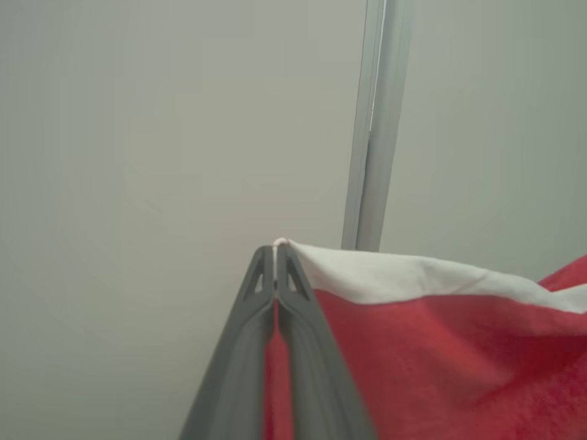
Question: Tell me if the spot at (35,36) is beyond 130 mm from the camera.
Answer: yes

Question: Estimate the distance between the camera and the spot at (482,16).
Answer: about 467 mm

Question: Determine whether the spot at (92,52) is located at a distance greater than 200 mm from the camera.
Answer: yes

